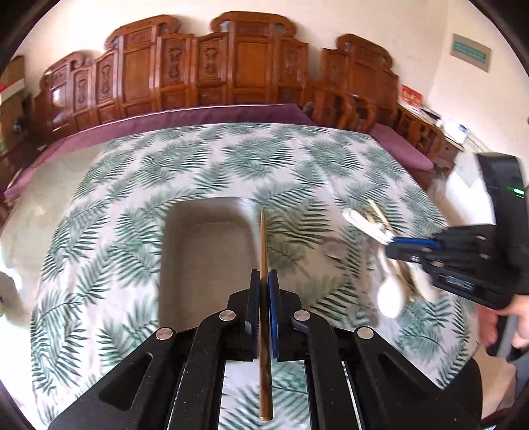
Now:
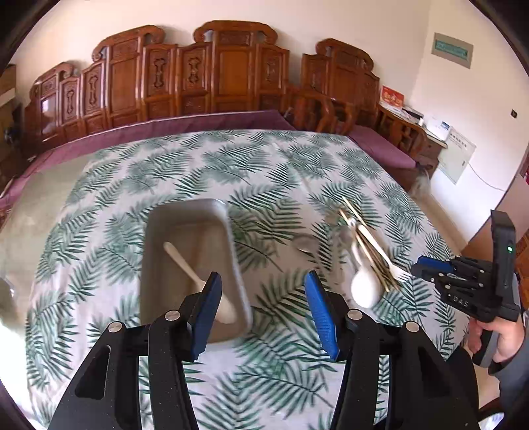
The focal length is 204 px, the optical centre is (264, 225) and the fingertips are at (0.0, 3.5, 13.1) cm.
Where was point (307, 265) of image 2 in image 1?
[335, 272]
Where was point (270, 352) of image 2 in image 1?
[296, 364]
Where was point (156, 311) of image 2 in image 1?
[174, 318]
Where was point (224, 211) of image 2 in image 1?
[249, 210]
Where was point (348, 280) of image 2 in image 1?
[375, 288]
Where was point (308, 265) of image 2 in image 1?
[336, 271]
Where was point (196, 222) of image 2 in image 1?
[218, 221]
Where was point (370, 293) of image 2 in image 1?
[397, 303]
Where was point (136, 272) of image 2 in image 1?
[151, 274]
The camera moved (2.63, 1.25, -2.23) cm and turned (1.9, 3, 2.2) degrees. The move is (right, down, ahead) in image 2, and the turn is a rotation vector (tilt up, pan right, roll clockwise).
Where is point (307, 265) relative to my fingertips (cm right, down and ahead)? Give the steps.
Same point in image 1: (335, 272)
Lens distortion: too large to triangulate
Depth by eye ≈ 30.9 cm
Right of the camera ≈ 6.8 cm
Down from the camera ≈ 6.3 cm
Offset = (right, down, depth) − fingertips = (6.8, 6.3, 30.9) − (0.0, 3.5, 13.1) = (6.8, 2.8, 17.8) cm
Would the fingertips close on that exact spot? no
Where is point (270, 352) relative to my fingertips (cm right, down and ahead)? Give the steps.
Same point in image 1: (296, 364)
Lens distortion: too large to triangulate
Depth by eye ≈ 21.4 cm
Right of the camera ≈ 0.8 cm
Down from the camera ≈ 15.5 cm
Offset = (right, down, depth) − fingertips = (0.8, 15.5, 21.4) − (0.0, 3.5, 13.1) = (0.8, 12.0, 8.3) cm
Would the fingertips close on that exact spot? no
